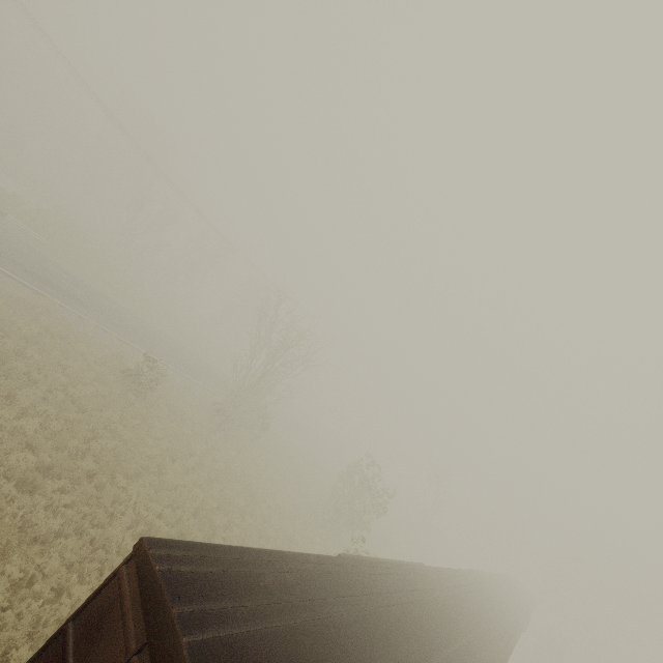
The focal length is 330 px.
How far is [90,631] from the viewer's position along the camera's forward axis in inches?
146

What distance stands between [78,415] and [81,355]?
5.34 m

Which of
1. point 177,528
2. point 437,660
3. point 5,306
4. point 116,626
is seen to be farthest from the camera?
point 5,306

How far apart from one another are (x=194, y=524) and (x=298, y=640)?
11.0 metres

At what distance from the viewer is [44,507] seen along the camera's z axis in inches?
371

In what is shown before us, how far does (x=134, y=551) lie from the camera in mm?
3959

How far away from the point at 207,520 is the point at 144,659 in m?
11.5

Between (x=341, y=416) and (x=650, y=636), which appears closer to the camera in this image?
(x=650, y=636)

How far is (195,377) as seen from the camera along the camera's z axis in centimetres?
2741

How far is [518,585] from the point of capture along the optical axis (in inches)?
1377

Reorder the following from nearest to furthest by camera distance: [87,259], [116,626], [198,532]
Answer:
[116,626] → [198,532] → [87,259]

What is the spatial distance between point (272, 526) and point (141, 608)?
625 inches

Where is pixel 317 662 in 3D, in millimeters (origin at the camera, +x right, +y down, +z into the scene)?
(-177, 4185, 4191)

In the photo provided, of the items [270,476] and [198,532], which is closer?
[198,532]

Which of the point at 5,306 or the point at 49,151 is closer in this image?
the point at 5,306

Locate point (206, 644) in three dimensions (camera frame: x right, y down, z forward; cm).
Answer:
(-123, 309, 327)

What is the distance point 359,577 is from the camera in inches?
293

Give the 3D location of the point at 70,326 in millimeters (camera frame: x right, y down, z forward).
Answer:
(-13815, -247, 17578)
